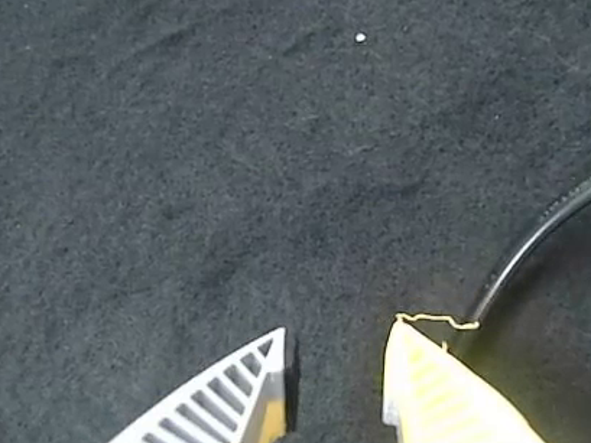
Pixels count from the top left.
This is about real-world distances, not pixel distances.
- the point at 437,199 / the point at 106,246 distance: 82 millimetres
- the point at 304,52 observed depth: 162 millimetres
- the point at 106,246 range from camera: 165 millimetres
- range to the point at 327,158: 154 millimetres
